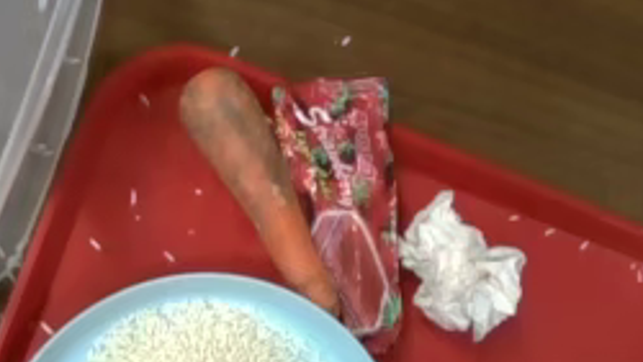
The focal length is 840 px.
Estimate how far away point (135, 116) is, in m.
0.39
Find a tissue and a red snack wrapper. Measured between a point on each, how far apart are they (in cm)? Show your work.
Tissue: pixel (469, 296), depth ≈ 38.2 cm
Red snack wrapper: pixel (330, 114), depth ≈ 40.2 cm
Offset in the image plane ≈ 10.7 cm
Depth offset = 40.2 − 38.2 = 2.0 cm
Distance = √(offset in the image plane² + depth offset²) = √(10.7² + 2.0²) = 10.9 cm
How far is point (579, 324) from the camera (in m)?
0.44
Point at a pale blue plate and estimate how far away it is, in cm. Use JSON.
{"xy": [63, 350], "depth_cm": 35.6}
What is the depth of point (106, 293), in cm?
37.3
